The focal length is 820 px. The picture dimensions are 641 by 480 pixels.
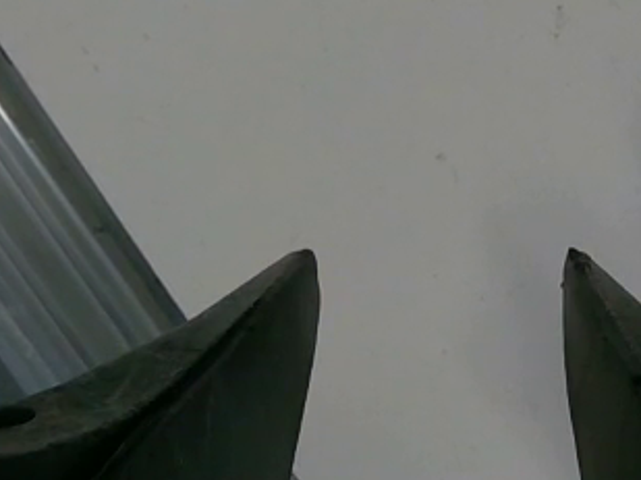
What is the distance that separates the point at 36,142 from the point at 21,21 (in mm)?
49

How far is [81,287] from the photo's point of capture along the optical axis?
37.1 cm

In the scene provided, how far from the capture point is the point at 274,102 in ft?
0.96

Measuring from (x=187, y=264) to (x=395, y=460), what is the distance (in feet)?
0.38

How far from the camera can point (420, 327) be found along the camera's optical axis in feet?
1.00

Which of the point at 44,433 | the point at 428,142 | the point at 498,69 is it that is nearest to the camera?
the point at 44,433

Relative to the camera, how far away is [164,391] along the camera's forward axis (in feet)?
0.30

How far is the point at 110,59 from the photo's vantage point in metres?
0.32

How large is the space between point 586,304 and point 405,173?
0.554 feet

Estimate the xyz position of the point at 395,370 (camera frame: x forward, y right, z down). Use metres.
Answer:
(0.320, 0.029, 0.050)

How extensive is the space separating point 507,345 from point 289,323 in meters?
0.18

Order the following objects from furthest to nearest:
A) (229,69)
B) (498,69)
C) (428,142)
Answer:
(229,69), (428,142), (498,69)

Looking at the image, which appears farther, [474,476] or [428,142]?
[474,476]

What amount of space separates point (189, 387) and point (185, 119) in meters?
0.23

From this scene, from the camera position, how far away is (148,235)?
0.34 m

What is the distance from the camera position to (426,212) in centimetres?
28.5

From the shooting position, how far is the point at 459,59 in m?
0.26

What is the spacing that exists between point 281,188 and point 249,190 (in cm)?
1.3

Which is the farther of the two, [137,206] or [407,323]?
[137,206]

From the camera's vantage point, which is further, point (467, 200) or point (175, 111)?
point (175, 111)

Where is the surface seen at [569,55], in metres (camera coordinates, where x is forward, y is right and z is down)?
(0.240, 0.076, -0.057)

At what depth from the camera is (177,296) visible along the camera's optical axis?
1.149 ft

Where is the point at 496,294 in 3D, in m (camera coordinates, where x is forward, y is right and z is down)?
(0.286, 0.062, 0.019)
